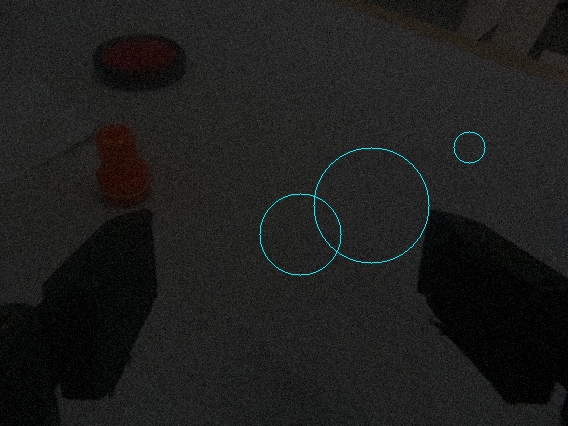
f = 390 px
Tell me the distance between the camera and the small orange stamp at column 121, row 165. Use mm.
186
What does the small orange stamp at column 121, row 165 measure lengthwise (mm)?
40
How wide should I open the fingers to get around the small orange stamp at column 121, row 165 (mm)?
24
